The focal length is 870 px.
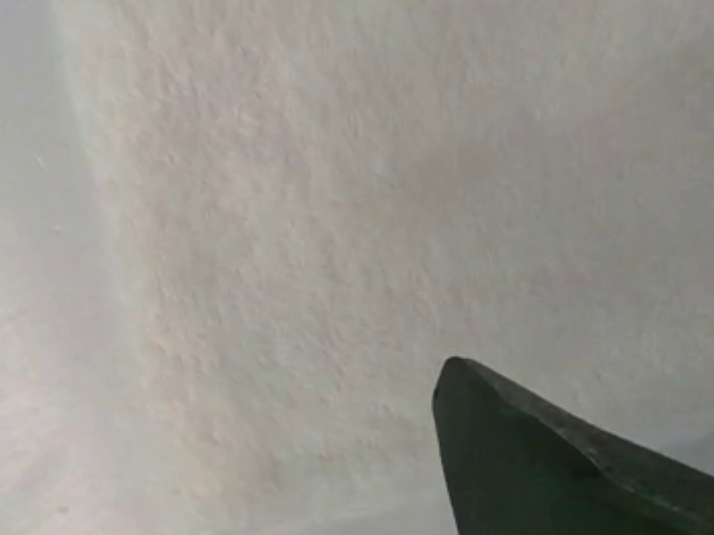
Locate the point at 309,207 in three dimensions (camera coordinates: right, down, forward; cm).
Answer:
(-1.3, -1.5, 22.3)

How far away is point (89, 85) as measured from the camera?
0.227m

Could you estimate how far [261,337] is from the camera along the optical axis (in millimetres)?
224

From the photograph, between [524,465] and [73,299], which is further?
[73,299]

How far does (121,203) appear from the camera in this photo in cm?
22.6

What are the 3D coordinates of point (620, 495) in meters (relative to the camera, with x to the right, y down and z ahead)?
(0.026, 0.023, 0.094)

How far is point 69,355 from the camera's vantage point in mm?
226

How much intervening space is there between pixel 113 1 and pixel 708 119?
152 millimetres

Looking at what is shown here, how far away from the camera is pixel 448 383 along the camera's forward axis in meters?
0.147

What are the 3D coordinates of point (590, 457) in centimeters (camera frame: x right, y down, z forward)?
(2.6, 2.2, 10.5)

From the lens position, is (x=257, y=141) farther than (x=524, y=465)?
Yes

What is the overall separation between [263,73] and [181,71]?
2.2 centimetres

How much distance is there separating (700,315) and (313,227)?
0.308 feet

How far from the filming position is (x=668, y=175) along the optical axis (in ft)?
0.726

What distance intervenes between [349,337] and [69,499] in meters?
0.088

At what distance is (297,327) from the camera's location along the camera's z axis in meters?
0.224

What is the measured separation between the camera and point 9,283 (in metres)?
0.227

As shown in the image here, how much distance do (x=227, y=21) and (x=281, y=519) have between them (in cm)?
13.1

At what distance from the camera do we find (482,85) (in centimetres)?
22.1

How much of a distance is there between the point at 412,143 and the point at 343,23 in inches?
1.40
